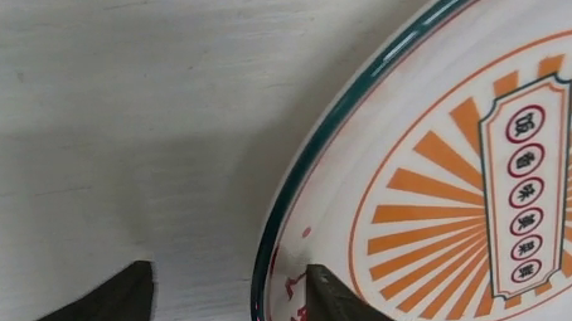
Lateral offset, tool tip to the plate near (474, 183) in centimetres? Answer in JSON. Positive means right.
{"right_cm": 7.9}
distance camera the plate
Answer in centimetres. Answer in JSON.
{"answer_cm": 16.0}
